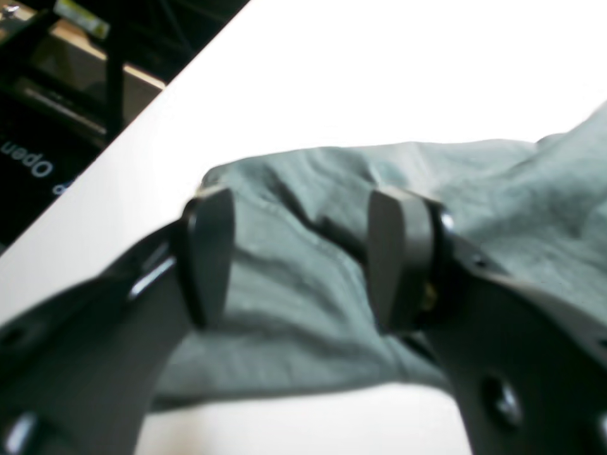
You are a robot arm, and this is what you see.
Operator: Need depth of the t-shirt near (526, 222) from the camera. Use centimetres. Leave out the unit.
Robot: 25.5
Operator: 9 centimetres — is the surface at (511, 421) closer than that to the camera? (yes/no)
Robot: yes
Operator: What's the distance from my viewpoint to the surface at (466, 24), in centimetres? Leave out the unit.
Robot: 35.7
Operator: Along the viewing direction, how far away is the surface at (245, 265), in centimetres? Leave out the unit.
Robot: 23.2
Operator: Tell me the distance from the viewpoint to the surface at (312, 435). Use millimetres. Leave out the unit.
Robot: 201
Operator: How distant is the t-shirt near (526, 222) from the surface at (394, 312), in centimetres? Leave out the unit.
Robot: 22.1
